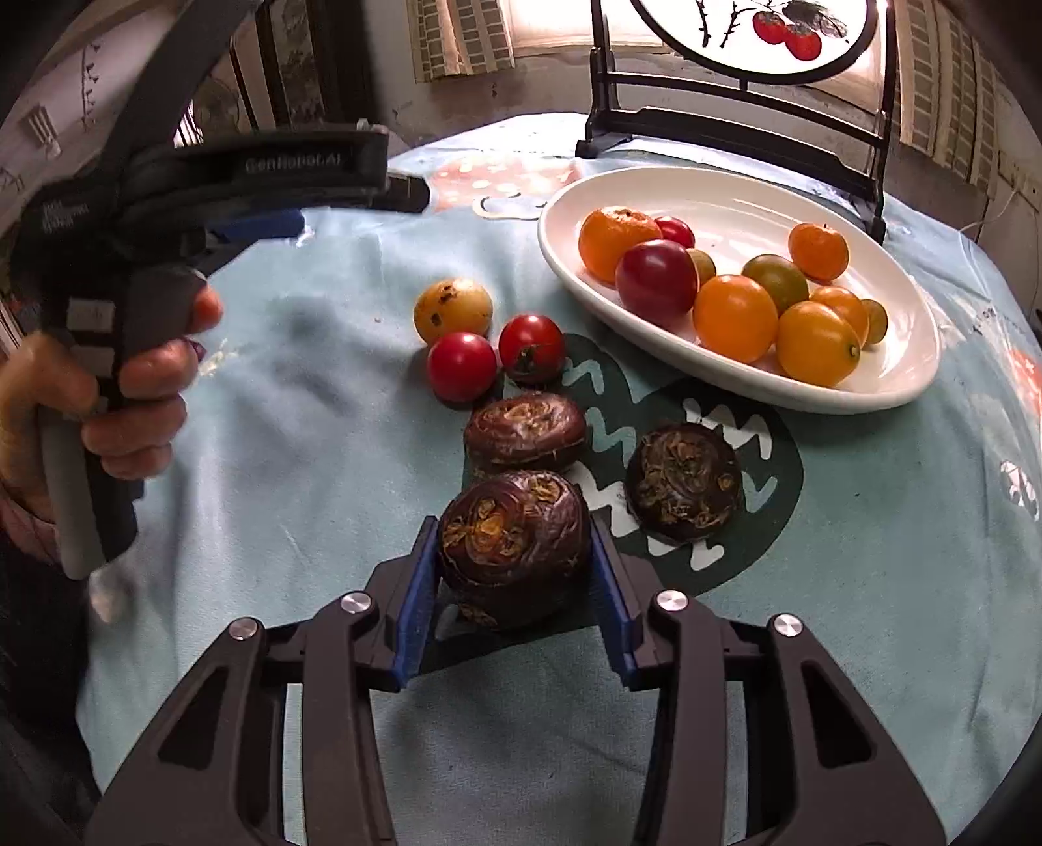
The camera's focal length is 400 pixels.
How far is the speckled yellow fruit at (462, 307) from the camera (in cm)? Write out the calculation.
Actual size ≈ 3.9 cm
Opposite edges: (413, 317), (492, 302)
Size in pixels = √((492 − 413)² + (317 − 302)²) = 80 px
Depth = focal length × actual size / size in pixels = 400 × 3.9 / 80 = 19.5 cm
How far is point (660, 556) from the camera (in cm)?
12.6
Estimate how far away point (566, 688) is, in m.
0.102
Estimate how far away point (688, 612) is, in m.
0.072
